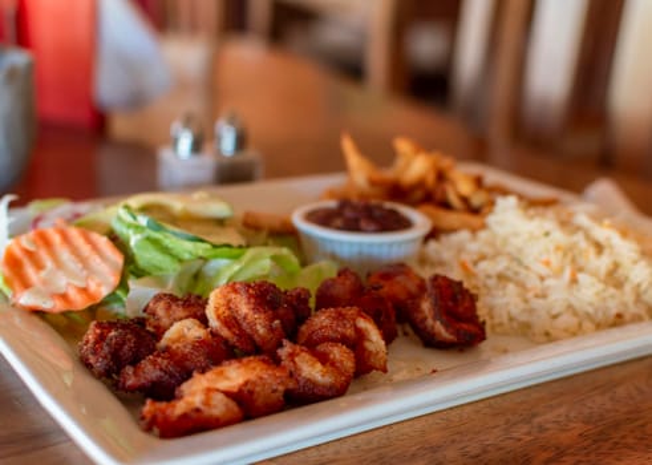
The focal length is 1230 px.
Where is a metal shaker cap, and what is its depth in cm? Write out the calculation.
Location: (186, 137)
Endpoints: (186, 114), (187, 157)
Size in pixels = √((187 − 186)² + (157 − 114)²) = 43 px
Real size ≈ 2.9 cm
Distance = focal length × real size / size in pixels = 1230 × 2.9 / 43 = 83.0 cm
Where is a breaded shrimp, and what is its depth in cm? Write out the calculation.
Location: (255, 315)
Endpoints: (207, 315), (306, 314)
Size in pixels = √((306 − 207)² + (315 − 314)²) = 99 px
Real size ≈ 4.8 cm
Distance = focal length × real size / size in pixels = 1230 × 4.8 / 99 = 59.6 cm
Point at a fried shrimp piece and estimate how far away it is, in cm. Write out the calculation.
Location: (244, 384)
Endpoints: (183, 383), (294, 385)
Size in pixels = √((294 − 183)² + (385 − 383)²) = 111 px
Real size ≈ 5.0 cm
Distance = focal length × real size / size in pixels = 1230 × 5.0 / 111 = 55.4 cm
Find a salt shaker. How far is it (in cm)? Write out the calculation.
Location: (186, 157)
Endpoints: (182, 187), (190, 114)
Size in pixels = √((190 − 182)² + (187 − 114)²) = 73 px
Real size ≈ 5.1 cm
Distance = focal length × real size / size in pixels = 1230 × 5.1 / 73 = 85.9 cm
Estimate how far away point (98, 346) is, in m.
0.590
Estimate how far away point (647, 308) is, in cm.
70.9
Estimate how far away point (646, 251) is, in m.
0.735
